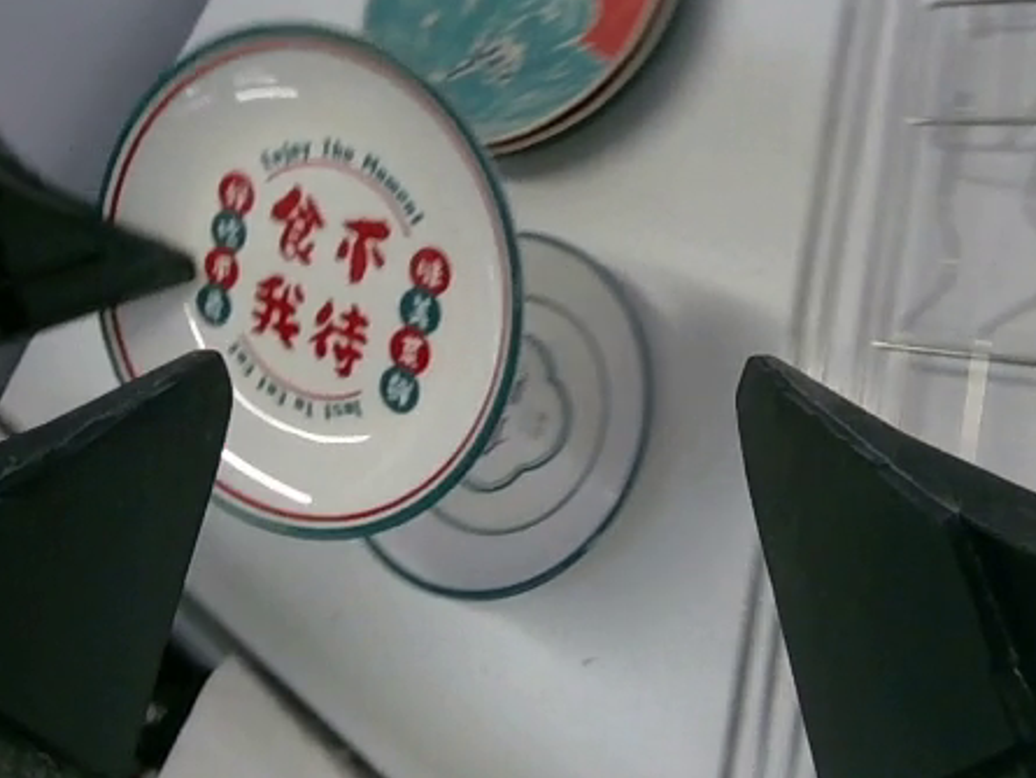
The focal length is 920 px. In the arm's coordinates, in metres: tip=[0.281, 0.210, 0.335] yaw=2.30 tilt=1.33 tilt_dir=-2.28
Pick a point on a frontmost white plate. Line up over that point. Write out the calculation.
Frontmost white plate: pixel (548, 485)
Where the gripper would land: (862, 559)
Offset right in the image ~ -0.151 m
Offset up in the image ~ 0.045 m
Image right, in the arm's axes = (cos(yaw), sin(yaw)) = (cos(2.30), sin(2.30)) = (-0.666, 0.746)
Image up, in the arm's axes = (-sin(yaw), cos(yaw)) = (-0.746, -0.666)
Move = offset right * image right + offset up * image up = -0.151 * (-0.666, 0.746) + 0.045 * (-0.746, -0.666) = (0.067, -0.143) m
Target = tip + move = (0.281, 0.210) + (0.067, -0.143) = (0.348, 0.067) m
Distance to move = sqrt(0.067**2 + (-0.143)**2) = 0.158 m
Lined up before moving (within 0.02 m)? 0.158 >= 0.02, so no
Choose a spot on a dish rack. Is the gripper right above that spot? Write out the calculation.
Dish rack: pixel (1018, 290)
Where the gripper would land: (862, 559)
Offset right in the image ~ 0.082 m
Offset up in the image ~ 0.107 m
Image right, in the arm's axes = (cos(yaw), sin(yaw)) = (cos(2.30), sin(2.30)) = (-0.666, 0.746)
Image up, in the arm's axes = (-sin(yaw), cos(yaw)) = (-0.746, -0.666)
Move = offset right * image right + offset up * image up = 0.082 * (-0.666, 0.746) + 0.107 * (-0.746, -0.666) = (-0.134, -0.010) m
Target = tip + move = (0.281, 0.210) + (-0.134, -0.010) = (0.147, 0.200) m
Distance to move = sqrt((-0.134)**2 + (-0.010)**2) = 0.134 m
Lined up (within 0.02 m)? 0.134 >= 0.02, so no
